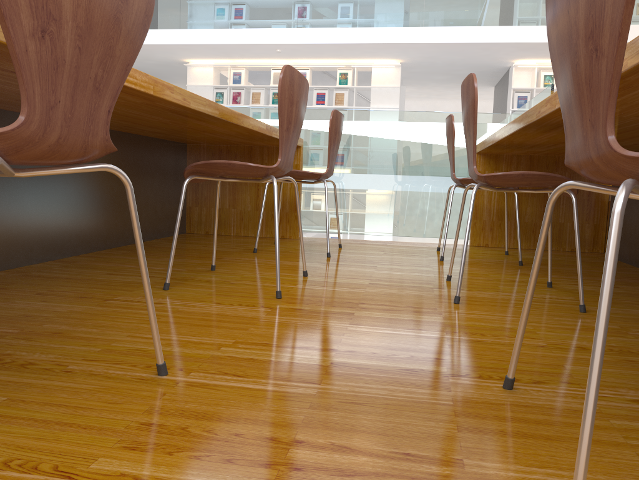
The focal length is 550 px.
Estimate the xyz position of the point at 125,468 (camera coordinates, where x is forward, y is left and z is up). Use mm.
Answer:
(663, 233, -273)

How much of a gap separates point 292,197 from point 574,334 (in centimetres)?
219

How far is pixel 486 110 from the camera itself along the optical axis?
41.8ft

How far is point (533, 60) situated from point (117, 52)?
8.89 meters

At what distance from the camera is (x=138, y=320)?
1345 mm

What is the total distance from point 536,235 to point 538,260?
8.37ft

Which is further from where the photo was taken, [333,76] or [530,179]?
[333,76]

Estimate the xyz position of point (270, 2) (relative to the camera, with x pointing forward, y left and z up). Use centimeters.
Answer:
(814, 72, 348)

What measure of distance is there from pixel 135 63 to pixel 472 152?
9.42 m

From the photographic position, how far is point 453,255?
6.71 ft

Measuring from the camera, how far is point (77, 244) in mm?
2361

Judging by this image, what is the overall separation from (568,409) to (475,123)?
1.00 metres

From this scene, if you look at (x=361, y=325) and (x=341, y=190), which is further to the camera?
(x=341, y=190)

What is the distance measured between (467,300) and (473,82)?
66 centimetres

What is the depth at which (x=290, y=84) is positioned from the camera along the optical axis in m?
1.67

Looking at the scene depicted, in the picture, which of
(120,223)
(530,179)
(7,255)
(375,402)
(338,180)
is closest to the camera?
(375,402)

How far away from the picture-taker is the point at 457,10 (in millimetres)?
7707

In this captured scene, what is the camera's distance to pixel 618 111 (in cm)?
141

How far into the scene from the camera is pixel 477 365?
3.59ft

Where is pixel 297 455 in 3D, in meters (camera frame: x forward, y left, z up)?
(0.71, 0.03, -0.28)

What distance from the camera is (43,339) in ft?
3.81

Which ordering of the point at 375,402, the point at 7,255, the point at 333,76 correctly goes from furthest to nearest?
the point at 333,76 → the point at 7,255 → the point at 375,402

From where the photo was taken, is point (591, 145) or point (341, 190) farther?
point (341, 190)
